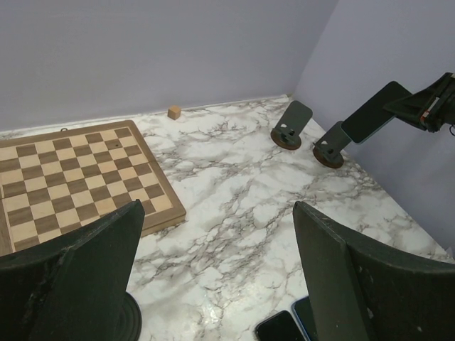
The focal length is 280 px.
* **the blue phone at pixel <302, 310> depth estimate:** 47.8 cm
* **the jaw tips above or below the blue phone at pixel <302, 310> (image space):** above
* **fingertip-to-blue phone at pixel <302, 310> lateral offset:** 13.3 cm to the right
